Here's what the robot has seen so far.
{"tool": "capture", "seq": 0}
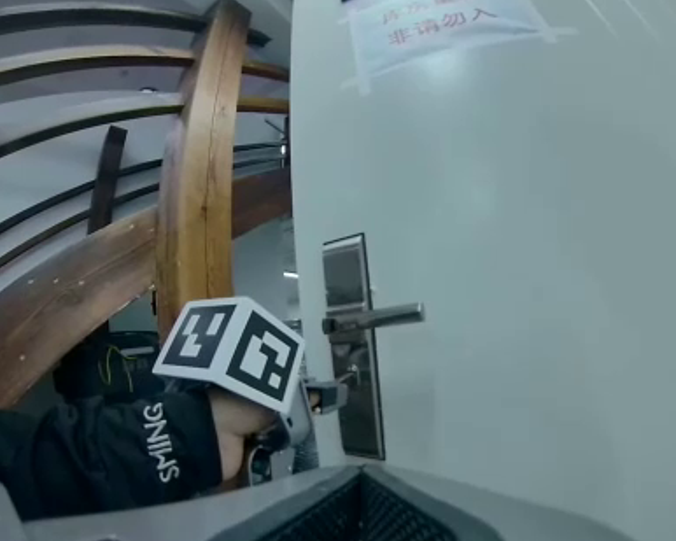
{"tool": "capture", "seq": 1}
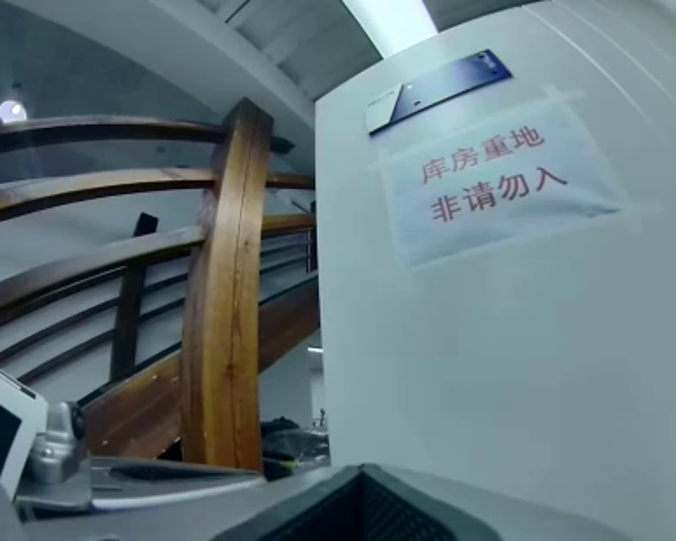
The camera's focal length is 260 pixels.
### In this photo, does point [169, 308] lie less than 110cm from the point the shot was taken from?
no

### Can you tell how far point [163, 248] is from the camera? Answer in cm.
60.0cm

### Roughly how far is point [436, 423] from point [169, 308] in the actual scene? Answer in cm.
201.6cm

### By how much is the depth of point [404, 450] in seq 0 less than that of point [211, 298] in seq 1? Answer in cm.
30.7cm

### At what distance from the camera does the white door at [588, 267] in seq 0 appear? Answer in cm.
22.3cm

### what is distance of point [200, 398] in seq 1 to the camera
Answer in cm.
50.1cm

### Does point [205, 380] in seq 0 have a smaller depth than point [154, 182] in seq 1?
yes

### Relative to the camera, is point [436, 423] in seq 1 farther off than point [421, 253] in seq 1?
no

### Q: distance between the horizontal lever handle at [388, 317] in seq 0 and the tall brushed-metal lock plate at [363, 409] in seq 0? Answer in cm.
15.7cm

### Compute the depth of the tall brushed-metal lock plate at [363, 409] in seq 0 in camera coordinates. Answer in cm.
33.3cm

